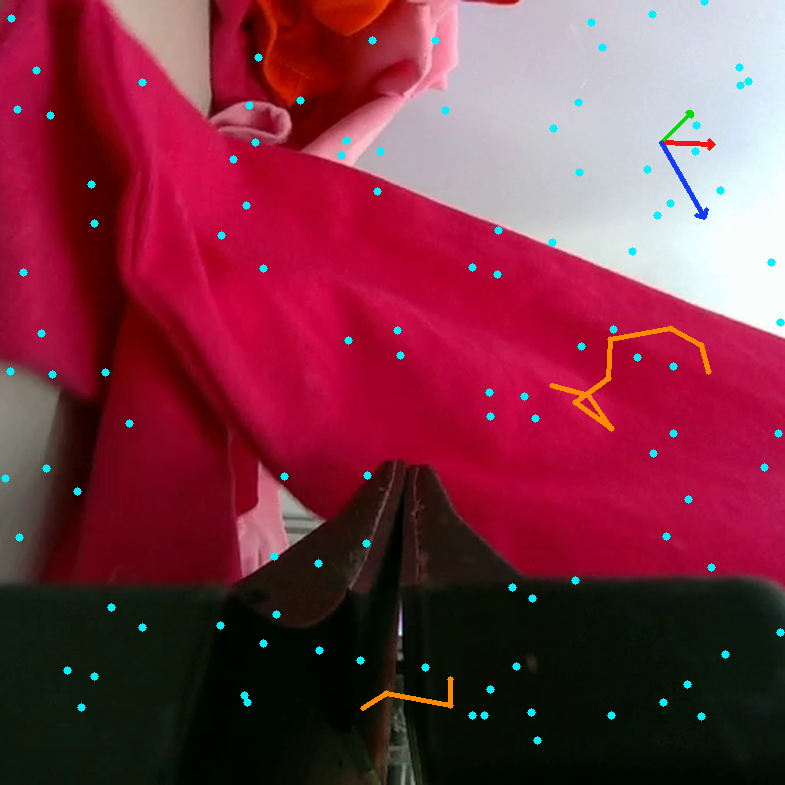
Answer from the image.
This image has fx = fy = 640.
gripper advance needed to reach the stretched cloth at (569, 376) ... 1.9 inches
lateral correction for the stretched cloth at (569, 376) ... right
